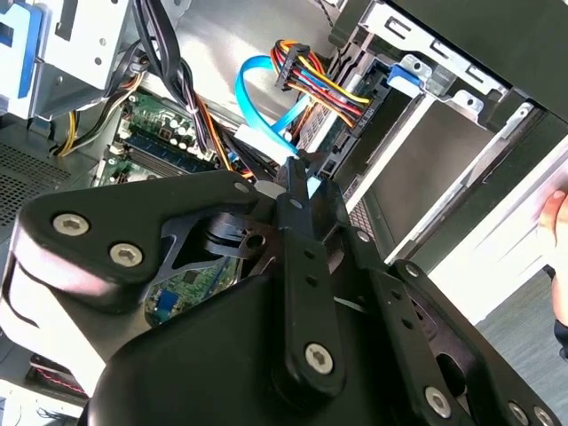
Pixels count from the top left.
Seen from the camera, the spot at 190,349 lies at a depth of 6.3 centimeters.
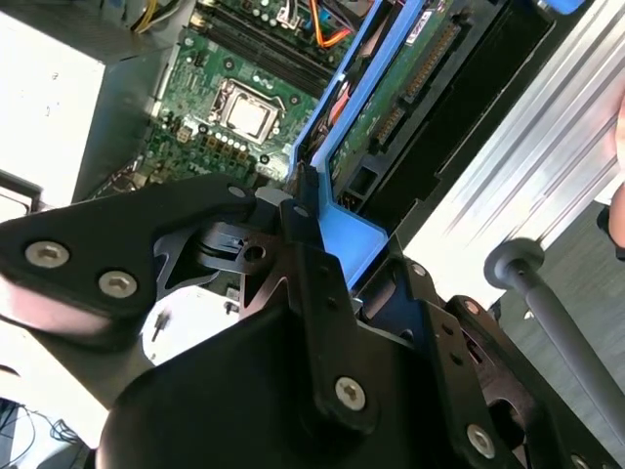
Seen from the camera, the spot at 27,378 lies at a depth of 6.7 centimeters.
